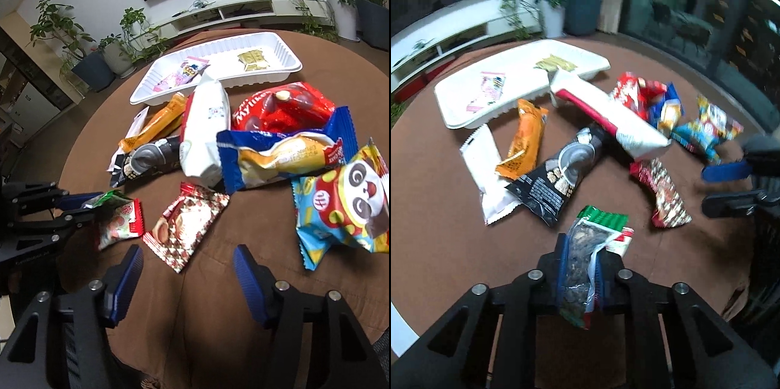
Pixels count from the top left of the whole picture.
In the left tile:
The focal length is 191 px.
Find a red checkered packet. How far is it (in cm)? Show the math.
Location: (186, 223)
Opposite edges: (159, 258), (207, 187)
Apparent span = sqrt((207 - 159)^2 + (258 - 187)^2) = 86 px
Actual span: about 7.3 cm
Distance from the camera = focal length * actual span / apparent span = 191 * 7.3 / 86 = 16.2 cm
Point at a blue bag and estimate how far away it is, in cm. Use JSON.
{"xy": [280, 157], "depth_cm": 12.6}
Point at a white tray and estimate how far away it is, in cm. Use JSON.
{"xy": [224, 64], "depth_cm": 27.8}
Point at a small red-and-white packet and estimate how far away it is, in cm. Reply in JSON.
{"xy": [121, 223], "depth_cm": 19.2}
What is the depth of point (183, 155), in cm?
15.3
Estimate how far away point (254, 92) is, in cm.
21.5
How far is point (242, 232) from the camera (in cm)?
14.5
